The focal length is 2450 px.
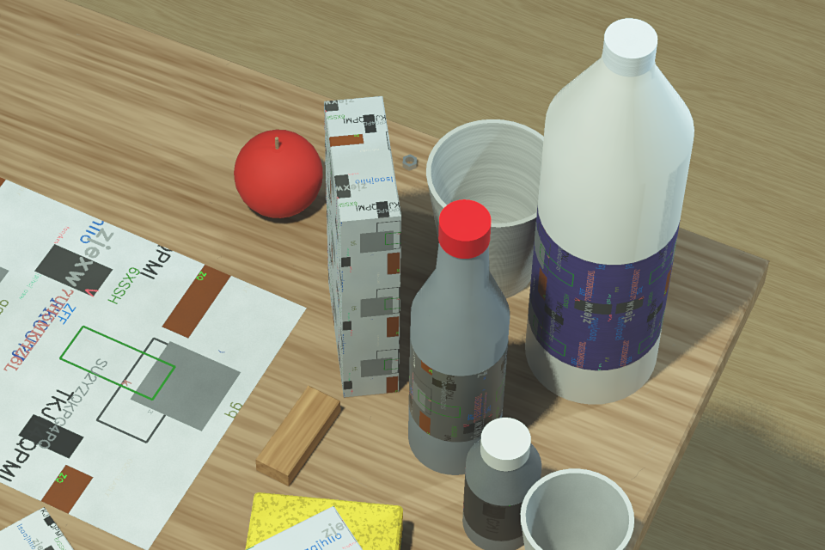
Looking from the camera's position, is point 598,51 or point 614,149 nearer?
point 614,149

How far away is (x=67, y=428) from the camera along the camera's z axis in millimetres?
1588

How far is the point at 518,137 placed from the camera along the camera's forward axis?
161.9 cm

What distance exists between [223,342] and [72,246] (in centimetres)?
13.2

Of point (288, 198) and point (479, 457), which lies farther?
point (288, 198)

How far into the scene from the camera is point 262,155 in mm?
1654

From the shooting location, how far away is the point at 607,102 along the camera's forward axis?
139.7cm

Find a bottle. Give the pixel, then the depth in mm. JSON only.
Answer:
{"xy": [608, 222], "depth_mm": 1446}

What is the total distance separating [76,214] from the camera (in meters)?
1.69

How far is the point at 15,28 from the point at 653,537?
3.560 feet

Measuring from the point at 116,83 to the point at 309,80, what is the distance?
48.12 inches

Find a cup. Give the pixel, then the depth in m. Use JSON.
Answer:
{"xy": [497, 182], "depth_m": 1.654}

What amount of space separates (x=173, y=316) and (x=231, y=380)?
65mm

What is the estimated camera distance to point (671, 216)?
1.47 meters

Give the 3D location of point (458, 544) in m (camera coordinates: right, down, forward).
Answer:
(0.029, 0.170, 1.542)

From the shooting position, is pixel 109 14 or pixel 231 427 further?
pixel 109 14

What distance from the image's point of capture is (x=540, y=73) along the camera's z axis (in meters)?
2.99

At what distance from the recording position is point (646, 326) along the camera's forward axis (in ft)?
5.09

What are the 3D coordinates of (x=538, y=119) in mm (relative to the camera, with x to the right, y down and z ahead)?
(152, -188, 2945)
